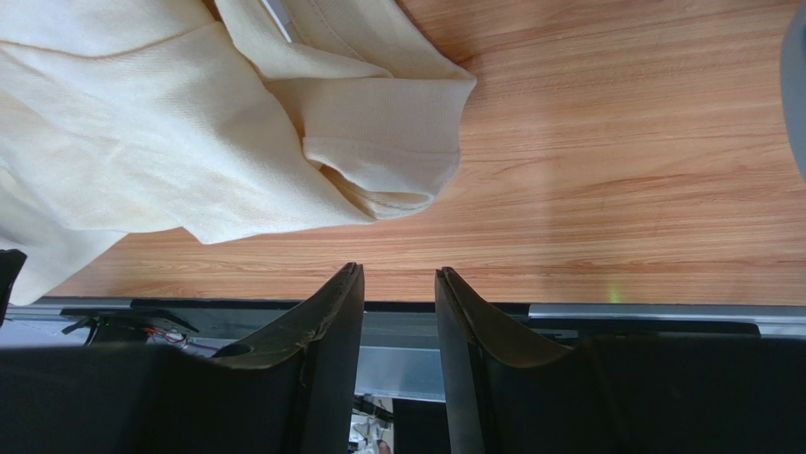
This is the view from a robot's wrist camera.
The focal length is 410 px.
Q1. right of the claw: the cloth located at (216, 130)?
A1. no

Q2. If the end effector travels 20 millimeters straight along where it's pointed, does it stop short of the cloth located at (216, 130)?
A2. yes

